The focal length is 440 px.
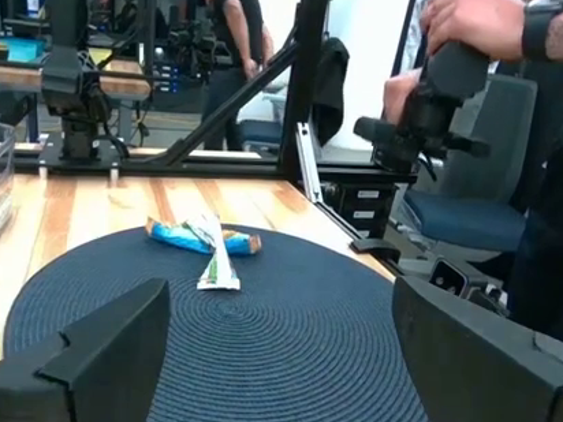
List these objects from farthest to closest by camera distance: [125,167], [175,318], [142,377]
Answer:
[125,167]
[175,318]
[142,377]

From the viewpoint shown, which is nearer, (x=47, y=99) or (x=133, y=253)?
(x=133, y=253)

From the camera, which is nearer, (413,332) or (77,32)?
(413,332)

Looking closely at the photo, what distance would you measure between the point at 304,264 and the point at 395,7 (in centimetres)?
328.2

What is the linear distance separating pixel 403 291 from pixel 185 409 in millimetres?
236

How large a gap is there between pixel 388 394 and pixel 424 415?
2.8cm

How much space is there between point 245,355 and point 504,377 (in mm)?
301

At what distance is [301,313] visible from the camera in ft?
1.38

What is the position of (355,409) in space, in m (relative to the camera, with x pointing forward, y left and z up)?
(0.317, -0.053, -0.142)

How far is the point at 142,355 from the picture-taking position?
0.08 metres

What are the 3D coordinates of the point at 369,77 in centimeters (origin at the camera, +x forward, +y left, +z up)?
(349.7, -67.1, 103.2)

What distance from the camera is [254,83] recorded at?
2.452ft

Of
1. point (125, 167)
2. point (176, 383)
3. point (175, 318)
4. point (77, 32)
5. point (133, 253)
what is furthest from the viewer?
point (125, 167)

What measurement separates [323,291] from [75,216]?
1.071ft

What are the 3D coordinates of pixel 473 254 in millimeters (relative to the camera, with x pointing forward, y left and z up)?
(1915, -800, -184)

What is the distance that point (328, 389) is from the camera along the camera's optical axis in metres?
0.33

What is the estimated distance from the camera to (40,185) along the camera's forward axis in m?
0.63

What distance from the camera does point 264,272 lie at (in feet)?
1.58

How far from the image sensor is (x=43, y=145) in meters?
0.72

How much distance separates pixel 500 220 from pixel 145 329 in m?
2.13

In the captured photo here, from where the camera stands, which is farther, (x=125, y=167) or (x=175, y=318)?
(x=125, y=167)

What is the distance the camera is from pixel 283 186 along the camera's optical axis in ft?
2.60

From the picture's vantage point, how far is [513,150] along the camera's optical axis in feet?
6.80
